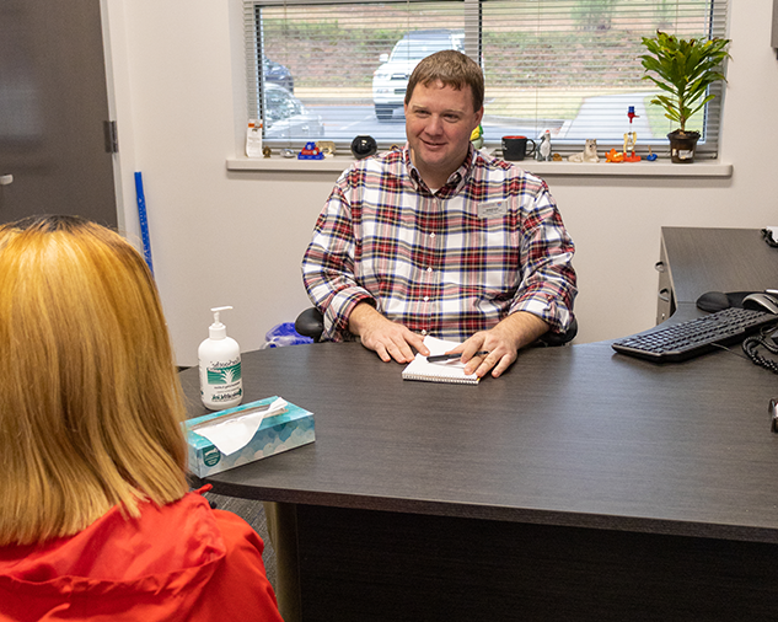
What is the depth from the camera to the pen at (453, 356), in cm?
158.4
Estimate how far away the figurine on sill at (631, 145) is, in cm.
326.8
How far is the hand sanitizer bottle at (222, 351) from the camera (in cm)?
128.4
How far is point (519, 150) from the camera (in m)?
3.31
